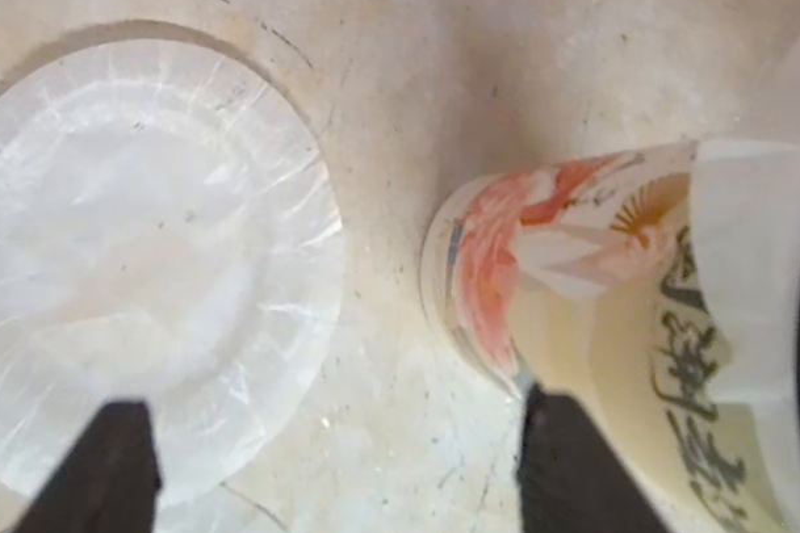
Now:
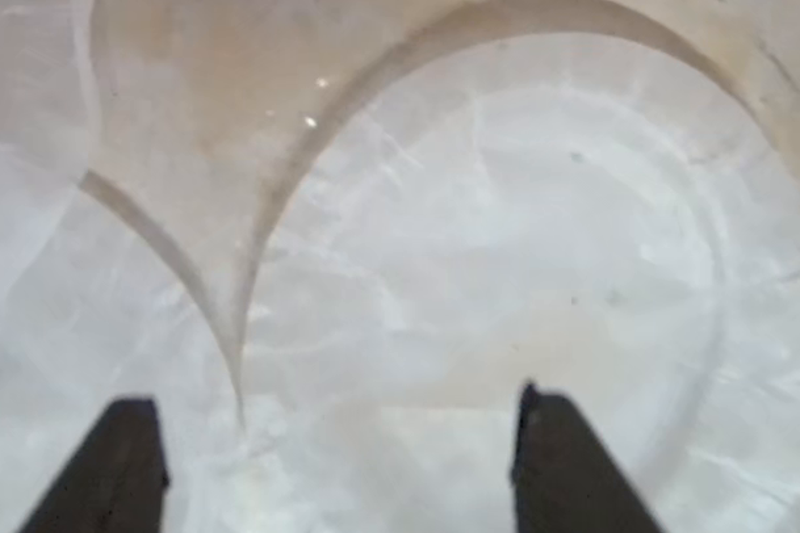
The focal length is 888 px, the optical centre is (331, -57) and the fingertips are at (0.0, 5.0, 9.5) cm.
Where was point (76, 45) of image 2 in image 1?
out of view
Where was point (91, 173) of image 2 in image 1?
out of view
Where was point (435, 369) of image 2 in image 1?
[64, 295]
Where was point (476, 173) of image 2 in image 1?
[65, 153]
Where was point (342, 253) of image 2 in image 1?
out of view
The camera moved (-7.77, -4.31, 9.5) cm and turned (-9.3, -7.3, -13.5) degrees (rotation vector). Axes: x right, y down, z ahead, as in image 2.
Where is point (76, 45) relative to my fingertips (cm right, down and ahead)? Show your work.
Match in image 1: out of view, so can't triangulate
Depth by eye ≈ 15.5 cm
Right of the camera = (x − centre x) × depth ÷ focal length = (76 − 331) × 15.5 ÷ 888 = -4.5 cm
Down from the camera = (y − centre y) × depth ÷ focal length = (45 − (-57)) × 15.5 ÷ 888 = 1.8 cm
Offset = (right, down, depth) − fingertips = (-4.5, 1.8, 15.5) − (0.0, 5.0, 9.5) = (-4.5, -3.2, 6.0) cm
Would closing now pinch that exact spot? no
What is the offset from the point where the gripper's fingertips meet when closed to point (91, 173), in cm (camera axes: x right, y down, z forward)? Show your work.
Match in image 1: out of view, so can't triangulate
Depth by eye ≈ 16.0 cm
Right of the camera ≈ -4.3 cm
Down from the camera ≈ 3.9 cm
Offset = (right, down, depth) − fingertips = (-4.3, 3.9, 16.0) − (0.0, 5.0, 9.5) = (-4.3, -1.1, 6.5) cm
Would closing now pinch that exact spot? no
